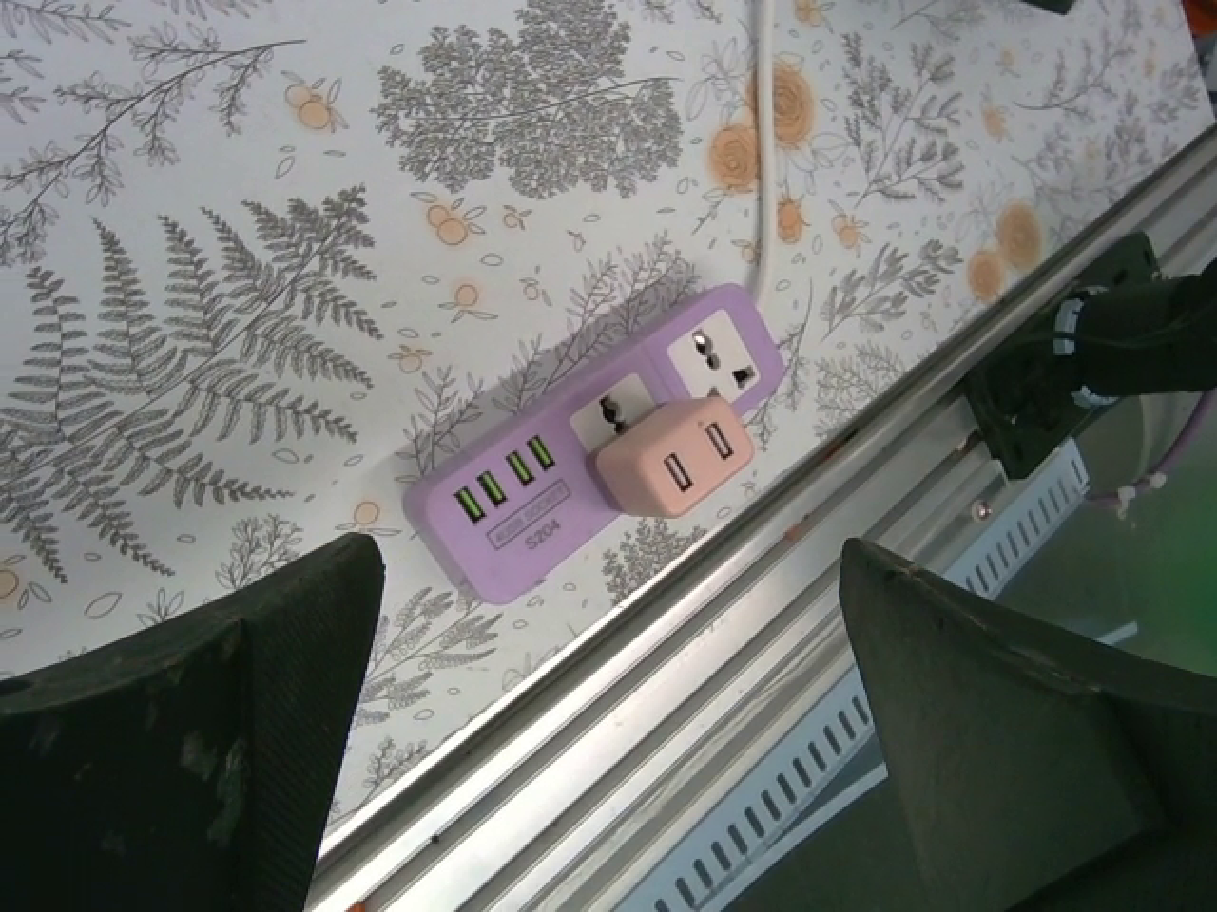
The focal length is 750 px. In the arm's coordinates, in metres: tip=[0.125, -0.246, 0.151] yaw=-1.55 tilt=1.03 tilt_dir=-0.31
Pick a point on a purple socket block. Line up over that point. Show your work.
Purple socket block: at (497, 555)
Where the gripper would land: (451, 535)
Offset right in the image ≈ 0.016 m
Offset up in the image ≈ -0.007 m
Image right, in the arm's axes = (cos(yaw), sin(yaw)) = (cos(-1.55), sin(-1.55)) = (0.021, -1.000)
Image up, in the arm's axes = (-sin(yaw), cos(yaw)) = (1.000, 0.021)
Move = offset right × image right + offset up × image up = 0.016 × (0.021, -1.000) + (-0.007) × (1.000, 0.021) = (-0.007, -0.016) m
Goal = tip + move = (0.125, -0.246) + (-0.007, -0.016) = (0.118, -0.262) m
Distance to move = √((-0.007)² + (-0.016)²) = 0.017 m
Lined up before the move (within 0.02 m)? 0.017 < 0.02, so yes
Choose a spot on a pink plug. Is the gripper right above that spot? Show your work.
Pink plug: at (691, 445)
Where the gripper would land: (451, 535)
Offset right in the image ≈ 0.063 m
Offset up in the image ≈ 0.029 m
Image right, in the arm's axes = (cos(yaw), sin(yaw)) = (cos(-1.55), sin(-1.55)) = (0.021, -1.000)
Image up, in the arm's axes = (-sin(yaw), cos(yaw)) = (1.000, 0.021)
Move = offset right × image right + offset up × image up = 0.063 × (0.021, -1.000) + 0.029 × (1.000, 0.021) = (0.030, -0.062) m
Goal = tip + move = (0.125, -0.246) + (0.030, -0.062) = (0.155, -0.308) m
Distance to move = √(0.030² + (-0.062)²) = 0.069 m
Lined up (within 0.02 m)? 0.069 ≥ 0.02, so no
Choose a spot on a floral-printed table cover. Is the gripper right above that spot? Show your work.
Floral-printed table cover: at (314, 236)
Where the gripper would land: (451, 535)
Offset right in the image ≈ -0.044 m
Offset up in the image ≈ 0.103 m
Image right, in the arm's axes = (cos(yaw), sin(yaw)) = (cos(-1.55), sin(-1.55)) = (0.021, -1.000)
Image up, in the arm's axes = (-sin(yaw), cos(yaw)) = (1.000, 0.021)
Move = offset right × image right + offset up × image up = -0.044 × (0.021, -1.000) + 0.103 × (1.000, 0.021) = (0.102, 0.046) m
Goal = tip + move = (0.125, -0.246) + (0.102, 0.046) = (0.227, -0.200) m
Distance to move = √(0.102² + 0.046²) = 0.112 m
Lined up (within 0.02 m)? 0.112 ≥ 0.02, so no
